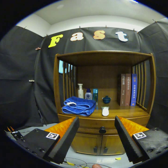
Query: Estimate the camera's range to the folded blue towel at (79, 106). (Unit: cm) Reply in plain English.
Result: The distance from the camera to the folded blue towel at (79, 106) is 42.4 centimeters.
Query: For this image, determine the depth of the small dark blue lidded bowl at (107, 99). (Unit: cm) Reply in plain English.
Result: The camera sees the small dark blue lidded bowl at (107, 99) at a depth of 56.4 centimeters.
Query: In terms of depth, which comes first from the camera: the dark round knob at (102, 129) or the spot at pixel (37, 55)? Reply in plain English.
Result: Between the dark round knob at (102, 129) and the spot at pixel (37, 55), the one closer to the camera is the dark round knob at (102, 129).
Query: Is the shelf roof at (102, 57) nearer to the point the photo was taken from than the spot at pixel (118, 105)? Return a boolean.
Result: true
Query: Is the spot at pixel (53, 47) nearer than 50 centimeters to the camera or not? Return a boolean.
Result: false
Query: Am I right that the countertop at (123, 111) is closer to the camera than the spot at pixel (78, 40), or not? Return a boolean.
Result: true
